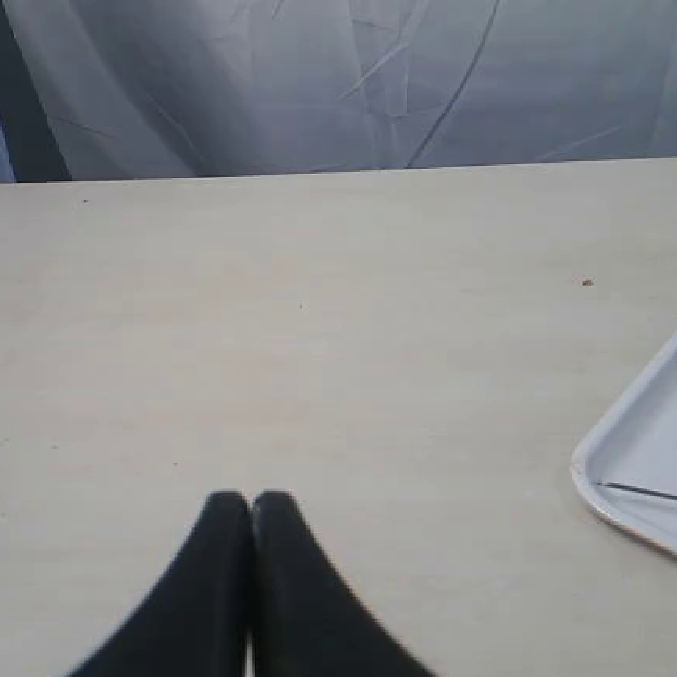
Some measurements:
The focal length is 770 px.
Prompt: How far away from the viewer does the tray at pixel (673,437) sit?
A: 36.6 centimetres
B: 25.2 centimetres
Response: A

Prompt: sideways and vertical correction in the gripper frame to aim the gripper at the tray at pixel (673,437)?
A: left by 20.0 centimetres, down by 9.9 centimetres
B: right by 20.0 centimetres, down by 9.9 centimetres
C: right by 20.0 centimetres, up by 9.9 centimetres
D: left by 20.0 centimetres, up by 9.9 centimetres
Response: B

